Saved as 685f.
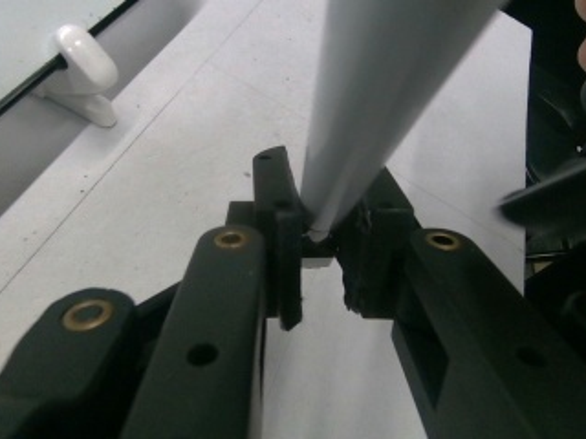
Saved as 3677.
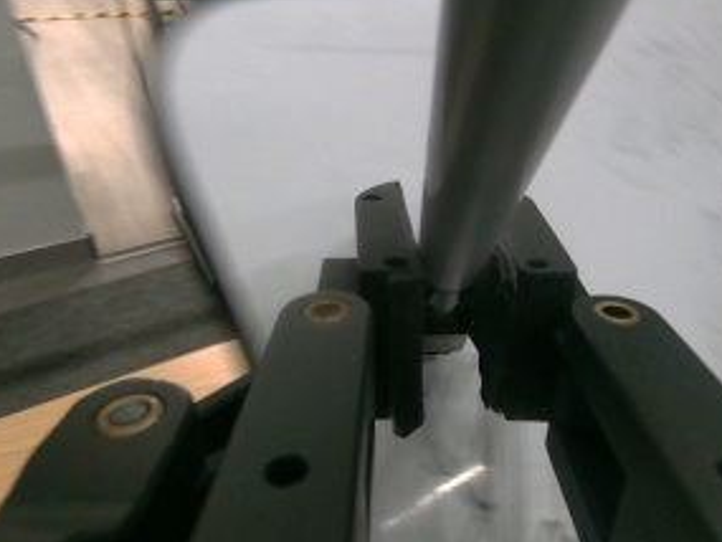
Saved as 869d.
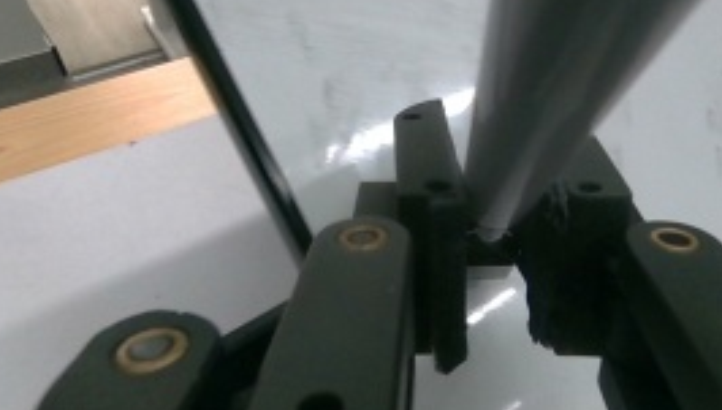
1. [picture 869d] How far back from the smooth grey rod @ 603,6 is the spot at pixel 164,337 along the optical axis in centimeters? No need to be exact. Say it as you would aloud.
Two centimetres
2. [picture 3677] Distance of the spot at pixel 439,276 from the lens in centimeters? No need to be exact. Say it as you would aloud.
Nine centimetres
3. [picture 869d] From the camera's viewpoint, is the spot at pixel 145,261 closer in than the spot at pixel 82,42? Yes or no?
Yes
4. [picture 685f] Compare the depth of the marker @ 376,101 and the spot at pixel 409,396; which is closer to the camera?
The marker @ 376,101
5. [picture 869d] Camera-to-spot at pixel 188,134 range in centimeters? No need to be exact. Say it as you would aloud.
Thirty-one centimetres
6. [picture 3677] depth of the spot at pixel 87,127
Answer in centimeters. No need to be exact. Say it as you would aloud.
Two hundred twenty-one centimetres
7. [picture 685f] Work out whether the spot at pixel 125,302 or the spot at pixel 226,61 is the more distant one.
The spot at pixel 226,61
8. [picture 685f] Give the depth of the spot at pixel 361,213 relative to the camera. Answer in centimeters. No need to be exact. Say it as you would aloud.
Nine centimetres
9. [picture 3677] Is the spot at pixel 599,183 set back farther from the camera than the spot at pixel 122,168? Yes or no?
No
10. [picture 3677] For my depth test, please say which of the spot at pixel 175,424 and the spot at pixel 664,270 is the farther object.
The spot at pixel 664,270
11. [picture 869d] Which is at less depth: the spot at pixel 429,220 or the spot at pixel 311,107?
The spot at pixel 429,220
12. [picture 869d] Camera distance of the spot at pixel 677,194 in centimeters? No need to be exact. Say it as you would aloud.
Fifteen centimetres
